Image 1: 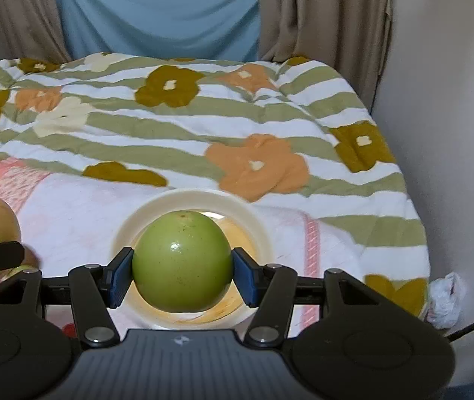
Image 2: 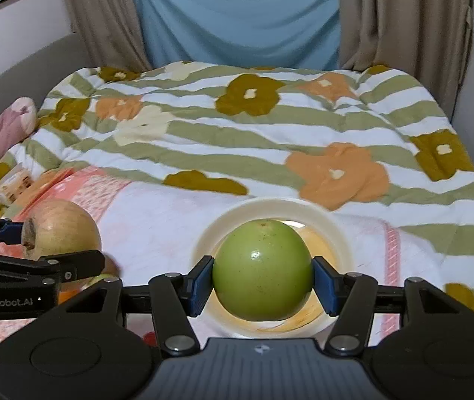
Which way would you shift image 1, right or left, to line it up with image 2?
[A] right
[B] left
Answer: A
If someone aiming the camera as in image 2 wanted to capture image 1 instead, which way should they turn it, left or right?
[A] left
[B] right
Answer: B
